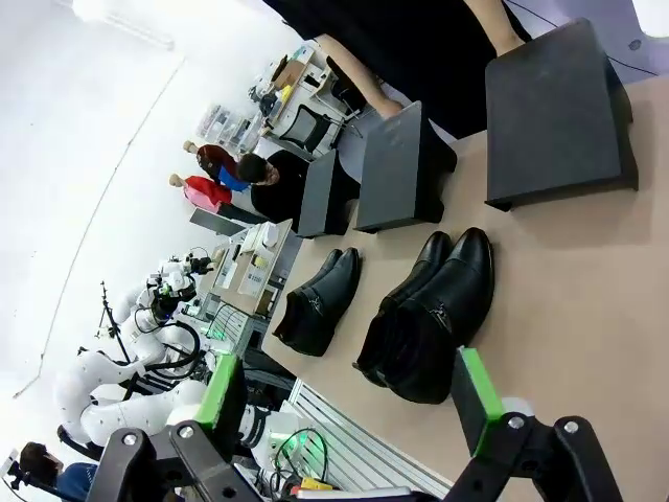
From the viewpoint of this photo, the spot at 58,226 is 411.8 centimeters away.
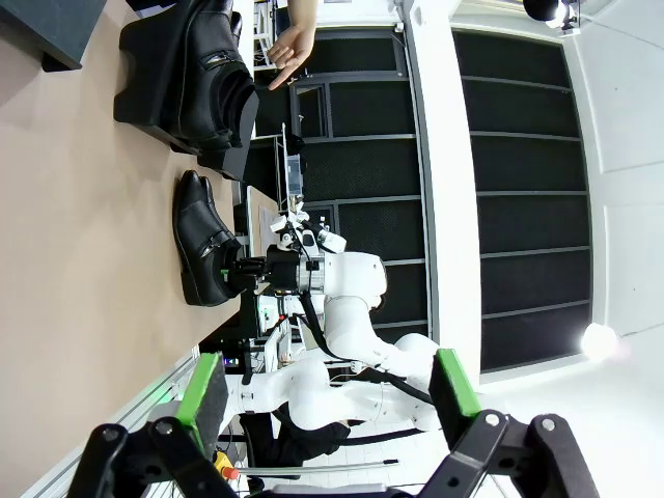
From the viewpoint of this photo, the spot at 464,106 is 437.6 centimeters away.
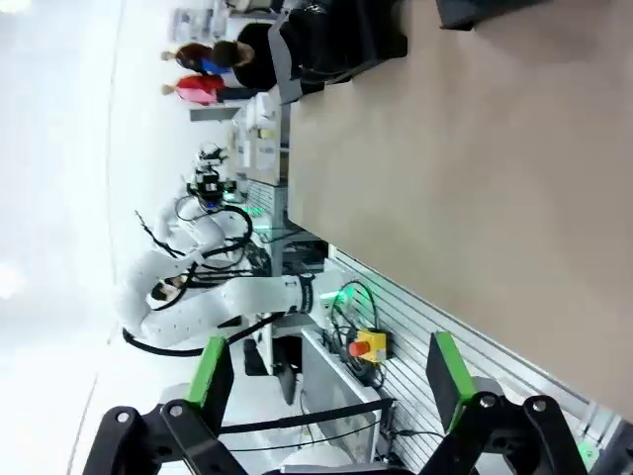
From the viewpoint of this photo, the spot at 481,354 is 58.3 centimeters away.
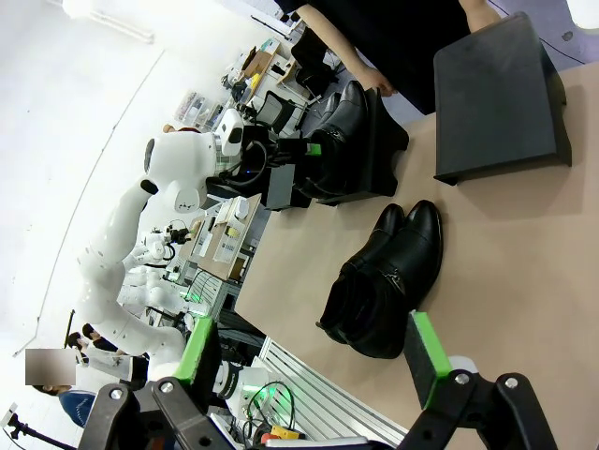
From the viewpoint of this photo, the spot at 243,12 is 421.5 centimeters away.
